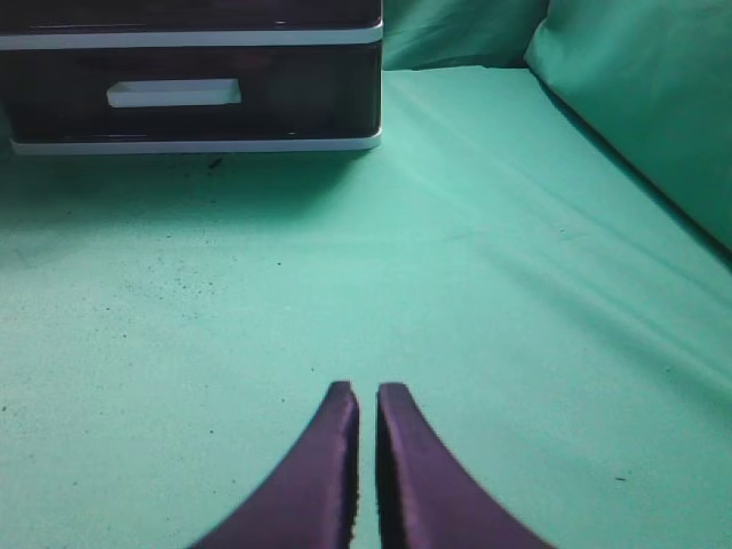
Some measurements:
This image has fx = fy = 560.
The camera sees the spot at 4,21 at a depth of 43.4 centimetres.
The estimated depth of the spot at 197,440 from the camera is 26.7 centimetres.
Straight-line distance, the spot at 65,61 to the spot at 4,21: 5.0 centimetres.
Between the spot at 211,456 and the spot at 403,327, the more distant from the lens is the spot at 403,327.
